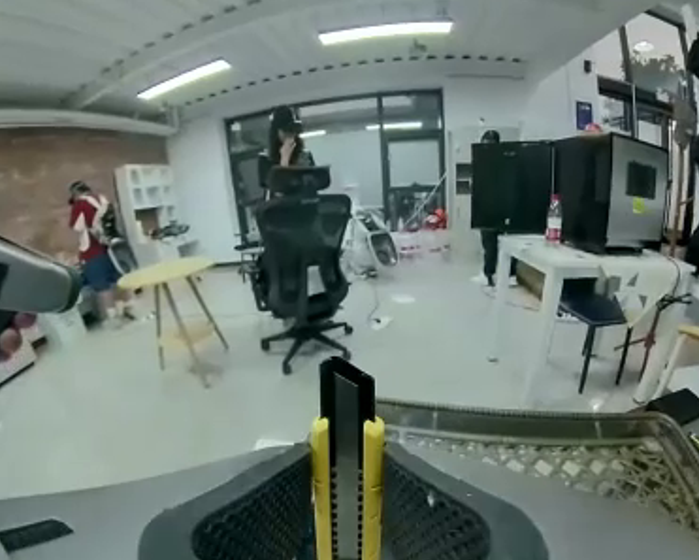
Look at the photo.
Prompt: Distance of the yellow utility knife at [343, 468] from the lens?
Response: 0.10m.

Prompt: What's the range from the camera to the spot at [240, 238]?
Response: 4.52m.

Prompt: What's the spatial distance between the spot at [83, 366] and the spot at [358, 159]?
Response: 4.17m.

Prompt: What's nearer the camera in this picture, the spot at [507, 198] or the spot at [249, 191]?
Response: The spot at [507, 198].

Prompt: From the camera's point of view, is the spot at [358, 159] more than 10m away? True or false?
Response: False.

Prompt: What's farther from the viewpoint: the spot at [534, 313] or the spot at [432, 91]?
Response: The spot at [432, 91].

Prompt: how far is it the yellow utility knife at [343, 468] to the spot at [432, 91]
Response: 4.72m.

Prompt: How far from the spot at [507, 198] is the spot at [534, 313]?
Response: 1.29m.

